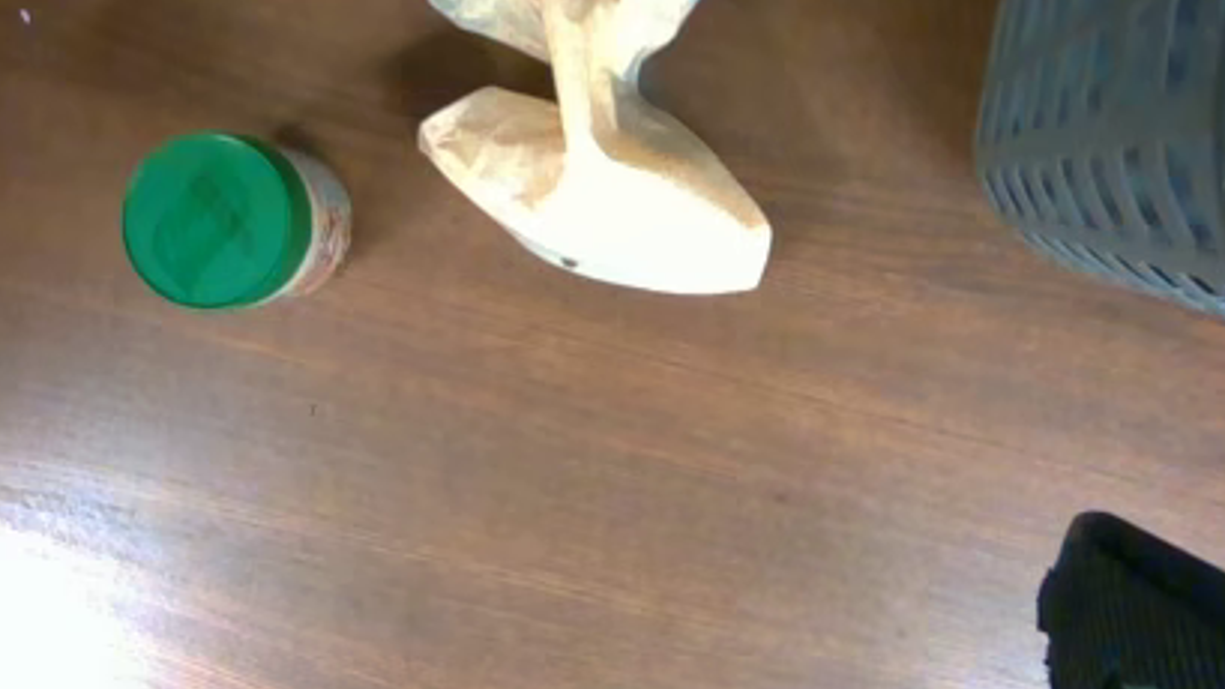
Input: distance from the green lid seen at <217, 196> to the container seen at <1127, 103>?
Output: 287 millimeters
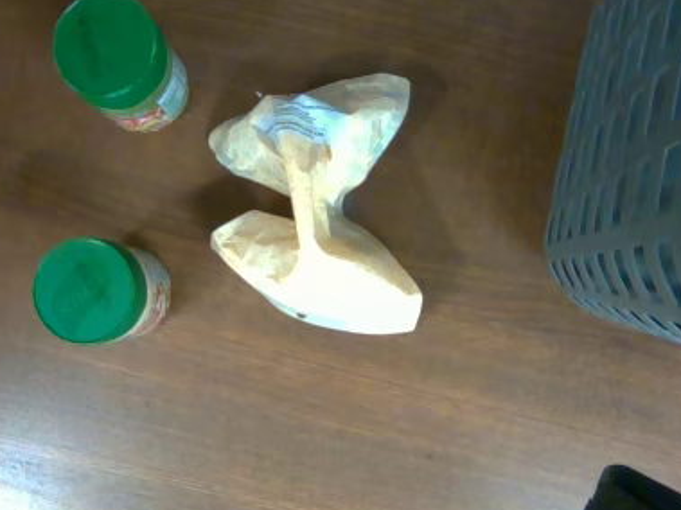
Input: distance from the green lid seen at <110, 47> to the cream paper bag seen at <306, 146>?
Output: 133 millimeters
